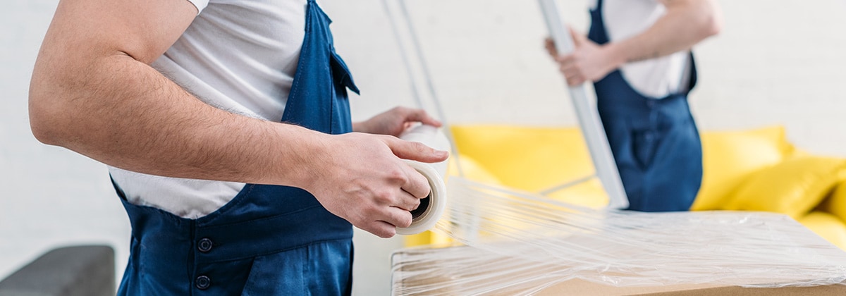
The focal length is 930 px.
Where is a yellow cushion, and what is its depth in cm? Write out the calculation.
Position in the image: (736, 161)
Edge pixels: (690, 208), (782, 127)
Apparent size = √((782 - 690)² + (208 - 127)²) = 123 px
Physical size ≈ 33.6 cm
Depth = focal length · physical size / apparent size = 930 · 33.6 / 123 = 254.0 cm
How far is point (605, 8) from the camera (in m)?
1.630
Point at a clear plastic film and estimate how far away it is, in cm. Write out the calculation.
Position in the image: (431, 175)
Edge pixels: (426, 230), (430, 125)
Apparent size = √((430 - 426)² + (230 - 125)²) = 105 px
Physical size ≈ 9.1 cm
Depth = focal length · physical size / apparent size = 930 · 9.1 / 105 = 80.6 cm
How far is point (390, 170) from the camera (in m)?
0.763
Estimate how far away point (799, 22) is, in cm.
269.8
